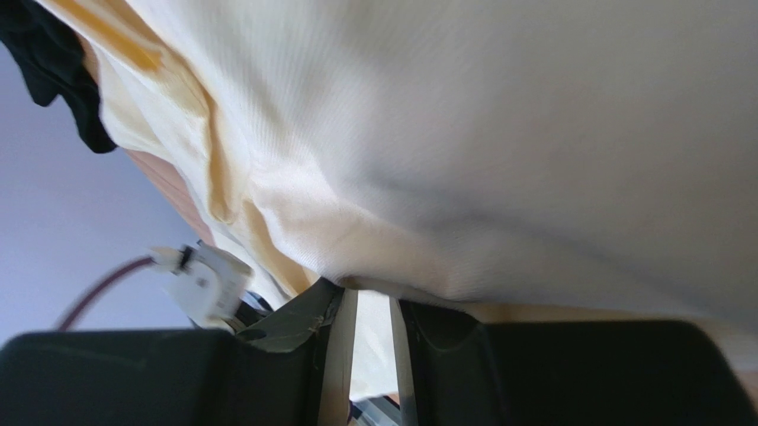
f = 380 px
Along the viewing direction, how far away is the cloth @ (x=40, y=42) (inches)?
10.8 inches

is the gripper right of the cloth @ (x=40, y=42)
yes

